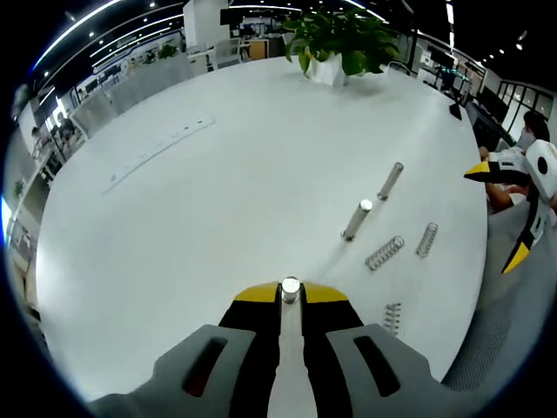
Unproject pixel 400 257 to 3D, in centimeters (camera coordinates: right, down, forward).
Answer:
(13.4, 6.2, 17.9)

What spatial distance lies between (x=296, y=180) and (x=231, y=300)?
0.17m

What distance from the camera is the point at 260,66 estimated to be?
0.72 metres

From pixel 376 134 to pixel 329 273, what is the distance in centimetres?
30.3

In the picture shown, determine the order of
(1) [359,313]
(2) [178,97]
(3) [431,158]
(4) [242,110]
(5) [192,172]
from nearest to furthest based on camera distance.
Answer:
(1) [359,313]
(5) [192,172]
(3) [431,158]
(4) [242,110]
(2) [178,97]

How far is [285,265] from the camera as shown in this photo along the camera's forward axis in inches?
7.05

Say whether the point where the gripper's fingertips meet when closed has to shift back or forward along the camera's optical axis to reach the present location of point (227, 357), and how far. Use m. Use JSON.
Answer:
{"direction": "back", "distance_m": 0.072}

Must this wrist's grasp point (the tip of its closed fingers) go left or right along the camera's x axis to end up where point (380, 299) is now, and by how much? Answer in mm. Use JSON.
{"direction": "right", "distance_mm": 94}

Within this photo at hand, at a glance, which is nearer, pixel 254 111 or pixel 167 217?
pixel 167 217

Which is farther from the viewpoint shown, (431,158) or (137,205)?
(431,158)

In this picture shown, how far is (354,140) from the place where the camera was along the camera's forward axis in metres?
0.31

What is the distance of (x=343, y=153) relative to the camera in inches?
11.22

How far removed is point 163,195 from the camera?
0.765 feet

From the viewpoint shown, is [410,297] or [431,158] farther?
[431,158]

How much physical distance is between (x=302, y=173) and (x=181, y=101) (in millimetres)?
525

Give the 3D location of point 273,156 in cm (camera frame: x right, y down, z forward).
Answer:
(-1.9, -7.4, 27.9)

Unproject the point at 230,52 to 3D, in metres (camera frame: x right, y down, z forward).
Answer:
(-0.903, -2.456, 2.142)

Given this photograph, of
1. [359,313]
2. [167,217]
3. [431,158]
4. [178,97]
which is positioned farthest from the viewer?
[178,97]

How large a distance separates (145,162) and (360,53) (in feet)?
1.99

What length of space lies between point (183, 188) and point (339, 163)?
23.9 cm

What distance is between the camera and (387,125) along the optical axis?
14.24 inches

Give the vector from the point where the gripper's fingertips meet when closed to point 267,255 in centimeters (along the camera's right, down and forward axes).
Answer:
(-2.2, -0.5, 7.0)

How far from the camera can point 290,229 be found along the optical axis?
0.669ft

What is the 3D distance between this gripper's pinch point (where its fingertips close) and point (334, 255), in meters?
0.08

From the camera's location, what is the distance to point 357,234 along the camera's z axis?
0.653 ft

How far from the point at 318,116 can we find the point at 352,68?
23.4 centimetres

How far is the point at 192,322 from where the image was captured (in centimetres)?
13.8
